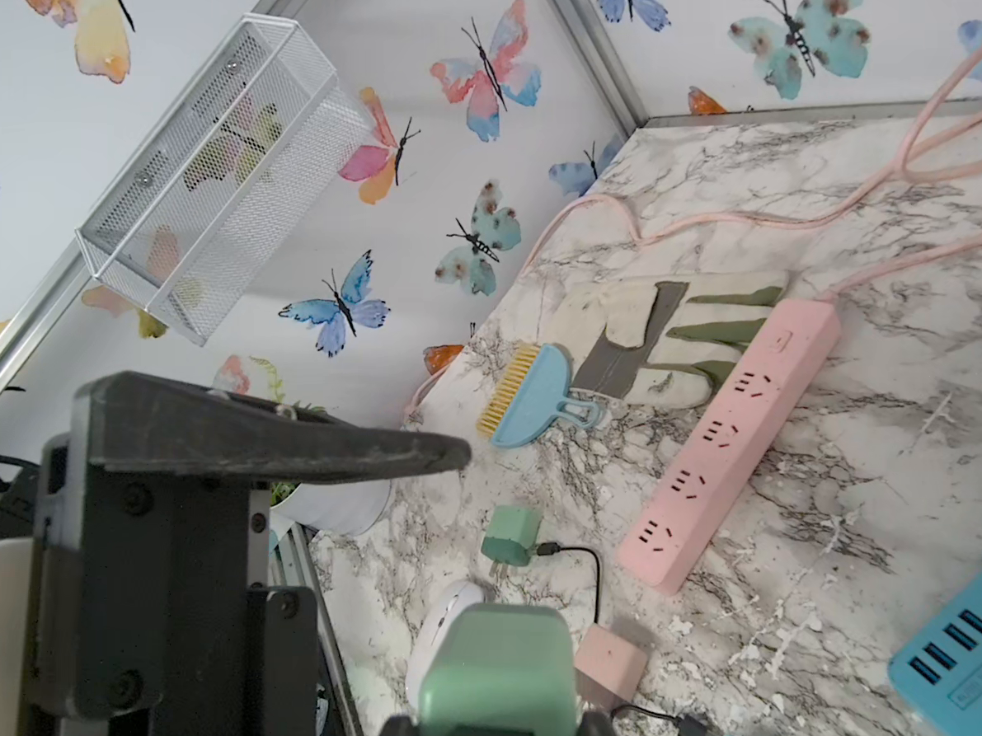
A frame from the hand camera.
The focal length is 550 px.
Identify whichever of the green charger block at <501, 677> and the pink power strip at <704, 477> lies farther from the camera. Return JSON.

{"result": "pink power strip"}

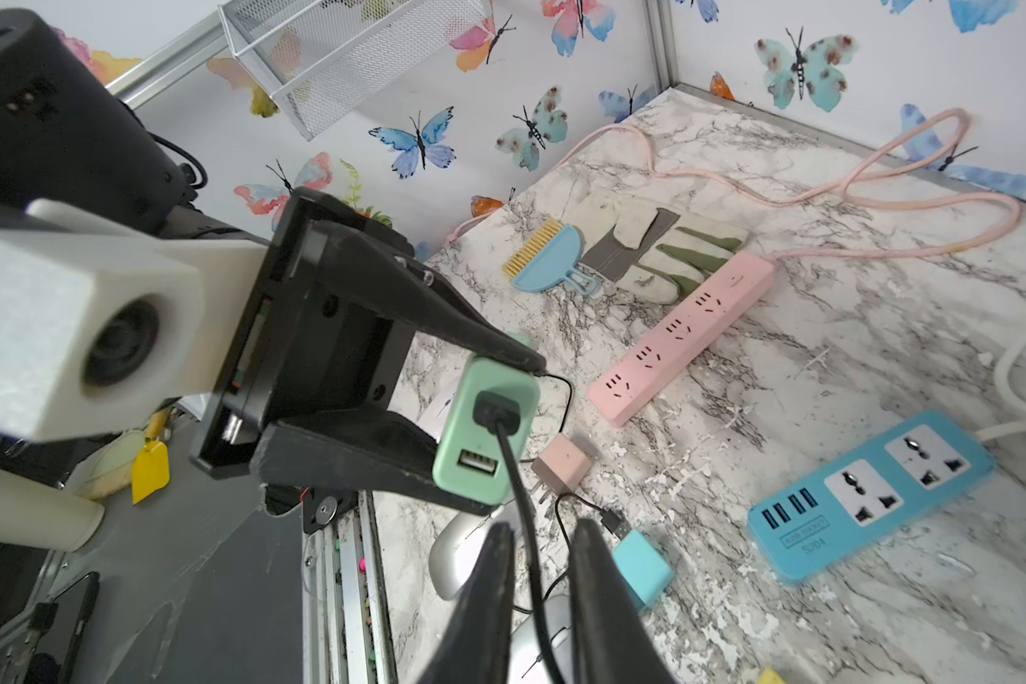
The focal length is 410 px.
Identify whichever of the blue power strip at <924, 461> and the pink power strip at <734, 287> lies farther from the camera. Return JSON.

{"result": "pink power strip"}

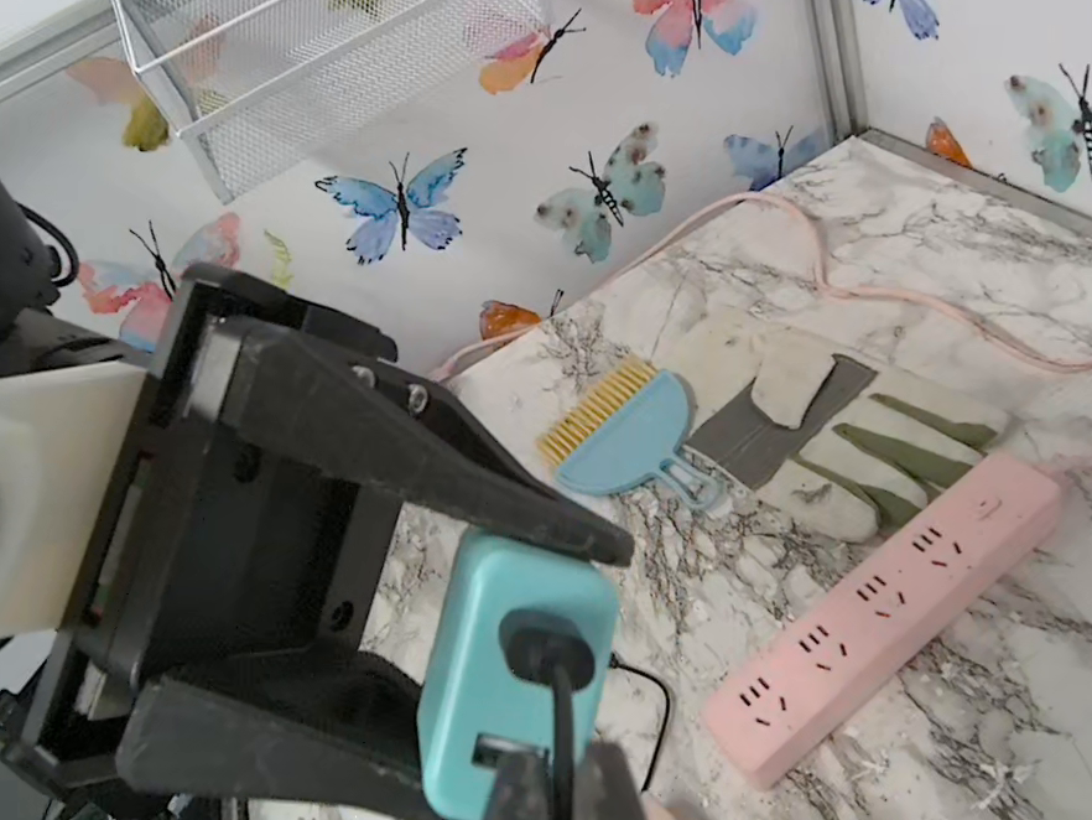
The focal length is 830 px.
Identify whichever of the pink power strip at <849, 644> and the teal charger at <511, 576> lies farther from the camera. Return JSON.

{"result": "pink power strip"}

